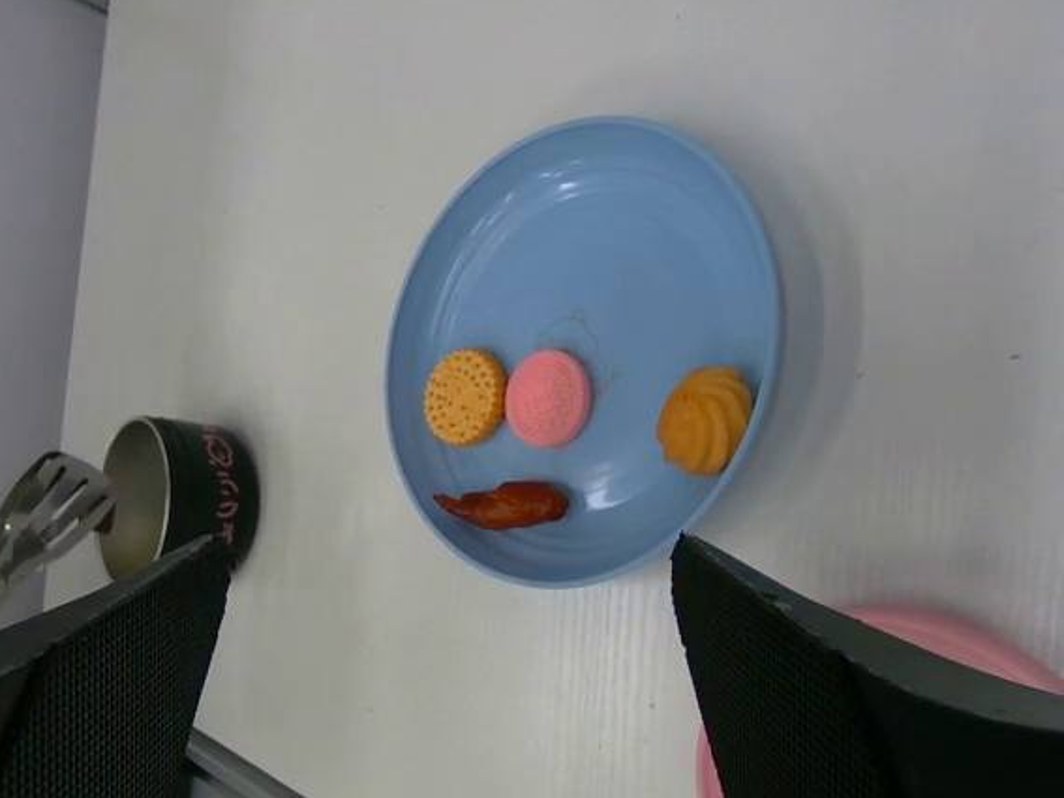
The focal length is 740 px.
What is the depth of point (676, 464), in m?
0.280
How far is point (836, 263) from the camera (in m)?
0.260
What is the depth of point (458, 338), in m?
0.374
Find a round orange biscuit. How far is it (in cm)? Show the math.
Position in the image: (466, 387)
Edge pixels: (465, 350), (465, 445)
Span in the image = 445 - 350 = 95 px
Actual span: about 4.7 cm
Distance from the camera = focal length * actual span / span in the image = 740 * 4.7 / 95 = 36.6 cm
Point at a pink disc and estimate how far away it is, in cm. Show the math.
Position in the image: (548, 393)
Edge pixels: (548, 350), (548, 445)
Span in the image = 445 - 350 = 95 px
Actual span: about 4.3 cm
Distance from the camera = focal length * actual span / span in the image = 740 * 4.3 / 95 = 33.5 cm
